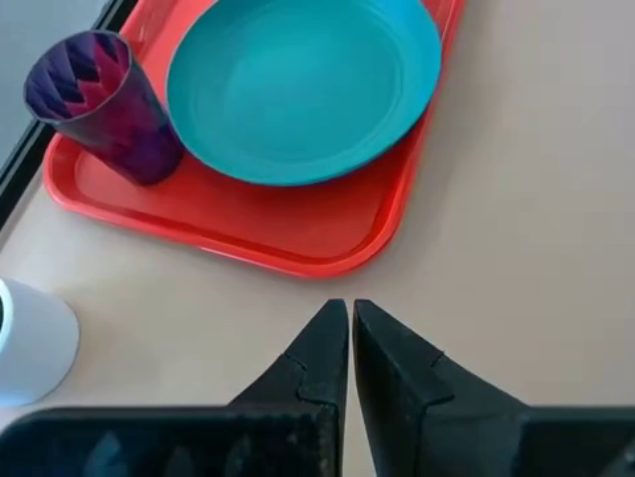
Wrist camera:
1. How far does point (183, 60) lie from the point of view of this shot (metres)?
Roughly 0.426 meters
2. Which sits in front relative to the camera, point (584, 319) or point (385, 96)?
Point (584, 319)
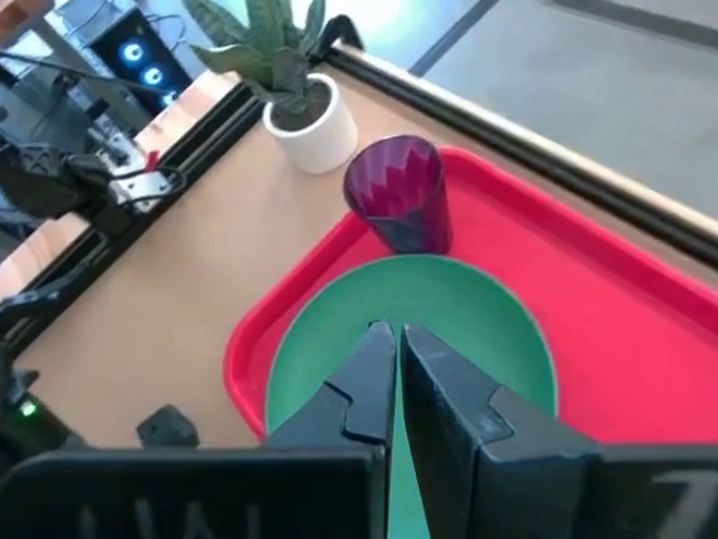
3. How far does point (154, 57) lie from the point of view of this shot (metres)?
Roughly 1.983 meters
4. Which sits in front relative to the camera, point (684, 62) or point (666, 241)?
Point (666, 241)
